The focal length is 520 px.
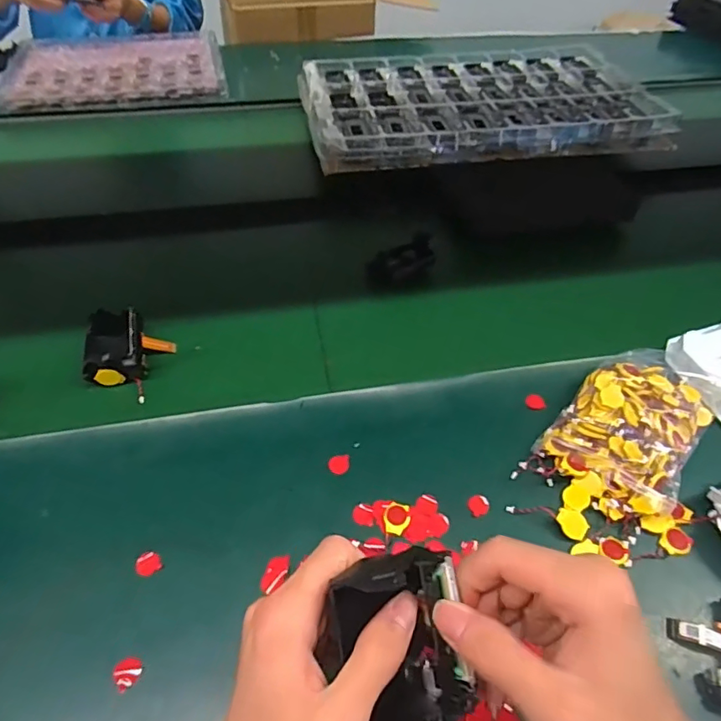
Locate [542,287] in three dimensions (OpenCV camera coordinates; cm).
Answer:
(19.0, -7.5, 53.7)

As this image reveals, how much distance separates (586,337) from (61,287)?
23.74 inches

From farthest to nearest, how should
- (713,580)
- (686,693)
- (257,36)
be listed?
(257,36), (713,580), (686,693)

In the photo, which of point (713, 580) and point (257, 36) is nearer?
point (713, 580)

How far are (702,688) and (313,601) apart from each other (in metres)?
0.278

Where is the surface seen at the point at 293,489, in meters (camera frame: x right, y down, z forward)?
(-0.053, 0.103, 0.412)

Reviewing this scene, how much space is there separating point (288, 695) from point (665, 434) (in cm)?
35.5

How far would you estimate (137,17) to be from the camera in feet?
3.393

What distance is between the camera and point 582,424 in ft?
1.407

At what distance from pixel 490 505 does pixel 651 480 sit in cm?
12.7

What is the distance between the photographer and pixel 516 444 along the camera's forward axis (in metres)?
0.437

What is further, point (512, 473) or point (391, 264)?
point (391, 264)

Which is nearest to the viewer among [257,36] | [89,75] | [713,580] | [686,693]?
[686,693]

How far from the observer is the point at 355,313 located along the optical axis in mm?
518

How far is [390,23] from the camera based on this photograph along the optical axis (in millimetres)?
1175

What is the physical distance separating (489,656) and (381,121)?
687 millimetres

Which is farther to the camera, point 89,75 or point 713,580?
point 89,75

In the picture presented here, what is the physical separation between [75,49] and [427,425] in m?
1.039

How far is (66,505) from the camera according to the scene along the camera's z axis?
1.282 feet

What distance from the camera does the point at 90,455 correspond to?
1.336 ft

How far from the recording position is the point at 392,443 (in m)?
0.435

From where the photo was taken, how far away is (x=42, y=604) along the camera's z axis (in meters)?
0.349

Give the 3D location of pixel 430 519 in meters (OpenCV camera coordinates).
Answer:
(0.053, 0.121, 0.393)
